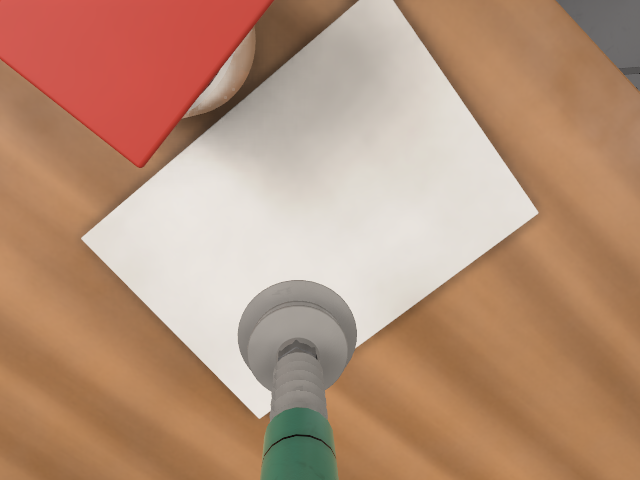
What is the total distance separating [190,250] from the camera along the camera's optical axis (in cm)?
29.3

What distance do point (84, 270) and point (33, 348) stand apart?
6.4cm

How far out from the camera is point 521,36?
27.7 cm

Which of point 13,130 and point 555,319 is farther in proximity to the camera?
point 555,319

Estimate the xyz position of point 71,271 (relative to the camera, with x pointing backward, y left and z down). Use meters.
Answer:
(-0.302, 0.151, 0.019)

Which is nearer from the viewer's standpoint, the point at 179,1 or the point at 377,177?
the point at 179,1

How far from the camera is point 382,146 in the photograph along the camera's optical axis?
0.282 metres

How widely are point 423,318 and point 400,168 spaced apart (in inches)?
3.96

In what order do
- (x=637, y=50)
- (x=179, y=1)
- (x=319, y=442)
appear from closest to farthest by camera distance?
(x=319, y=442) → (x=179, y=1) → (x=637, y=50)

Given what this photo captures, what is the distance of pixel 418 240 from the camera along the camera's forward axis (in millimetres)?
298

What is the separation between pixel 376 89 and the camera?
0.897ft

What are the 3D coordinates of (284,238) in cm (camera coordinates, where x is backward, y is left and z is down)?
(-29.4, 2.1, -0.1)

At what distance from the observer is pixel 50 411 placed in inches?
12.85

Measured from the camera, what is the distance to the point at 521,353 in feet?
1.085

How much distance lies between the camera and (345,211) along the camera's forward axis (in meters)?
0.291

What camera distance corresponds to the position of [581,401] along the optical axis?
343 mm

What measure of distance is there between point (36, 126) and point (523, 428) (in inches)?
14.40

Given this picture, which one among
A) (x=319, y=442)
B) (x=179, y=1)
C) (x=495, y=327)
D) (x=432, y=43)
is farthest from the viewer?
(x=495, y=327)

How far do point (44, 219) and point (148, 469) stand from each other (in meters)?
0.183

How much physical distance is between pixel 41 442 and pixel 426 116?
1.068ft

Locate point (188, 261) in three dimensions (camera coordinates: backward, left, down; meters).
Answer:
(-0.295, 0.078, 0.013)

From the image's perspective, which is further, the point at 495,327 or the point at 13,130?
the point at 495,327

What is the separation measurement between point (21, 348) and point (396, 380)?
242 millimetres
